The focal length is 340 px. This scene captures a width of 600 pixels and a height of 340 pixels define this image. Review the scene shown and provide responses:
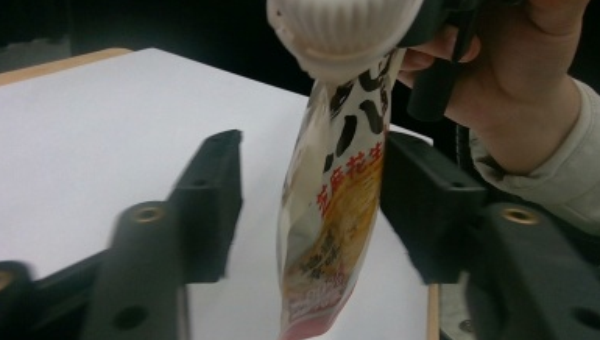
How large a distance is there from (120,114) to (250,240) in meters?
0.240

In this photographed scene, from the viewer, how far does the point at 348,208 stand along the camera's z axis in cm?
10.4

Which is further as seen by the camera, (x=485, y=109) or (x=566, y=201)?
(x=566, y=201)

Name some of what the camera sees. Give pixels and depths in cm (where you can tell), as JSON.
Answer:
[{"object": "cap", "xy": [345, 19]}, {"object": "pouch", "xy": [334, 216], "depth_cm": 10.5}]

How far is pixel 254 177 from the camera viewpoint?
0.346 metres

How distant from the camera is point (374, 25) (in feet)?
0.270

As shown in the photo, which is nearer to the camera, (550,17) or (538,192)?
(550,17)

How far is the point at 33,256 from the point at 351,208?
0.231 m

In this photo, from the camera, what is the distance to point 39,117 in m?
0.351

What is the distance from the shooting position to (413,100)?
9.22 inches

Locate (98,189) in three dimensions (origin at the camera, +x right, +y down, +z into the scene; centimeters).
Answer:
(-17.3, 1.7, 28.4)

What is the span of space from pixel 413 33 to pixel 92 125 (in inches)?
14.46

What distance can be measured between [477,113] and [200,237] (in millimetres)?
216

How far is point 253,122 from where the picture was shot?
44.3 cm

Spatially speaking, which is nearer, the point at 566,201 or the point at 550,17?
the point at 550,17

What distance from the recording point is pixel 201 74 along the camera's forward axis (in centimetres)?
54.3

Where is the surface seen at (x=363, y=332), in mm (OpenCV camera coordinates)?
(43, 109, 228)

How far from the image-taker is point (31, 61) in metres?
1.875
